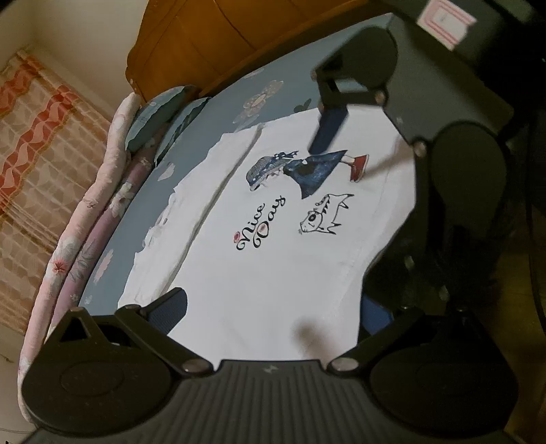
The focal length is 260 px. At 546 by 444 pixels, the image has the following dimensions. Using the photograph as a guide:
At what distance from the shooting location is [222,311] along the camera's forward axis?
24.9 centimetres

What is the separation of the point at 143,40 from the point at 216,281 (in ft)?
4.860

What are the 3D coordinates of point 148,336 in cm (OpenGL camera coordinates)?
(-4.0, -3.5, -7.2)

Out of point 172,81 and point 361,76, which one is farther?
point 172,81

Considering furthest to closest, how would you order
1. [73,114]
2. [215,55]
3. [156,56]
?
[73,114], [156,56], [215,55]

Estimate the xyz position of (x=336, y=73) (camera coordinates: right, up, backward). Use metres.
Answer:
(0.045, 0.107, -0.145)

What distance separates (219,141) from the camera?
551mm

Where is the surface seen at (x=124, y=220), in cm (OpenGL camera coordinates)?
(-56.2, 4.0, -87.0)

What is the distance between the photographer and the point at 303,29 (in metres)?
0.598

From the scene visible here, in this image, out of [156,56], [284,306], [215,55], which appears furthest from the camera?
[156,56]

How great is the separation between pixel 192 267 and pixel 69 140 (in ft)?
8.136

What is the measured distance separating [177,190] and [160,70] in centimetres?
108.3

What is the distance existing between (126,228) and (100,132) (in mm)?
1876

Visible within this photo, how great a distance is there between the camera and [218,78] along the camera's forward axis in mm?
987

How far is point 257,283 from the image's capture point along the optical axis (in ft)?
0.790

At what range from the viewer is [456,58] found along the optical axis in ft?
0.232

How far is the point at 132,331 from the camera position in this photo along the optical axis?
75 mm

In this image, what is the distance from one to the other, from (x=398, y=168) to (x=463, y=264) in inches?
5.48

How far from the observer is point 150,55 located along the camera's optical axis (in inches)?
42.24

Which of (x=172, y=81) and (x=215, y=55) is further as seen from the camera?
(x=172, y=81)

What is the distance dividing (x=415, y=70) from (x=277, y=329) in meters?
0.203

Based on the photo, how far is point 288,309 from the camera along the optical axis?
0.202 m

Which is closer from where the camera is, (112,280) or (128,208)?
(112,280)
